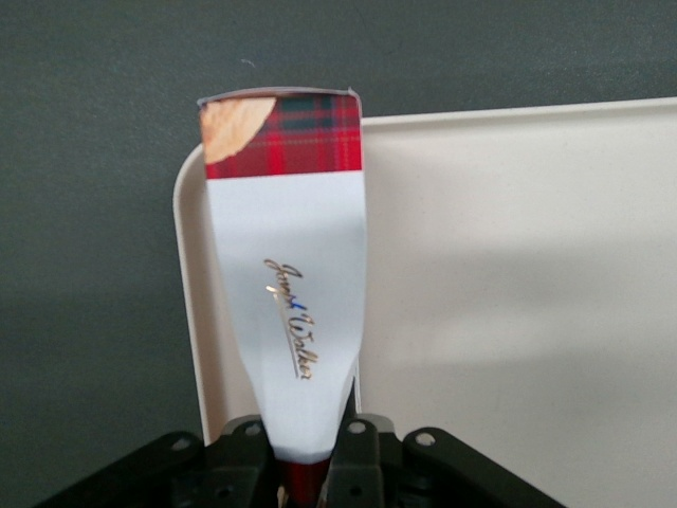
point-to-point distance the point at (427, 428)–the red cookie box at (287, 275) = 57 mm.
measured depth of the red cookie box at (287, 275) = 101 mm.
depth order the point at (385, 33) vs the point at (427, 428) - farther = The point at (385, 33).
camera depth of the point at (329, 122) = 94 mm.
